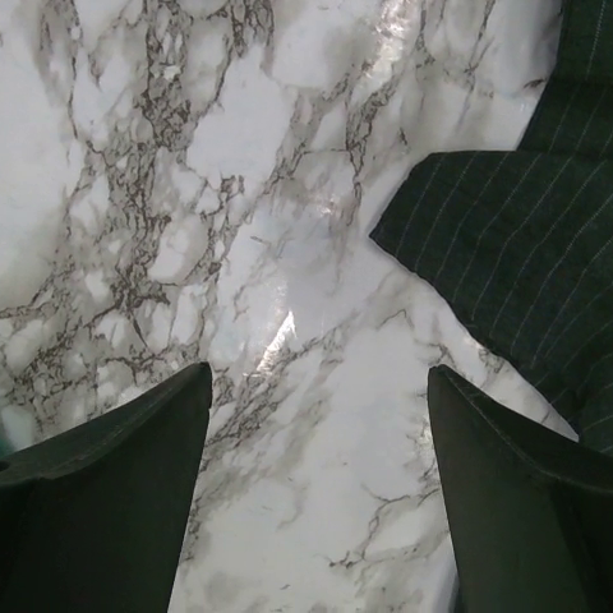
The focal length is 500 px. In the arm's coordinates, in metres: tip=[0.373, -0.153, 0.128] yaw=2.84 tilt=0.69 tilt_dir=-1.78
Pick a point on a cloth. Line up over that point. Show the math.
Cloth: pixel (584, 249)
Spot straight below the gripper: (343, 311)
Gap right in the image ≈ 0.107 m
Gap up in the image ≈ 0.032 m
Image right, in the arm's axes = (cos(yaw), sin(yaw)) = (cos(2.84), sin(2.84)) = (-0.955, 0.297)
Image up, in the arm's axes = (-sin(yaw), cos(yaw)) = (-0.297, -0.955)
Move = gap right × image right + gap up × image up = 0.107 × (-0.955, 0.297) + 0.032 × (-0.297, -0.955) = (-0.112, 0.001) m
Target = tip + move = (0.373, -0.153) + (-0.112, 0.001) = (0.261, -0.152) m
Distance to move = √((-0.112)² + 0.001²) = 0.112 m
Lined up before the move (within 0.02 m)? 0.112 ≥ 0.02, so no
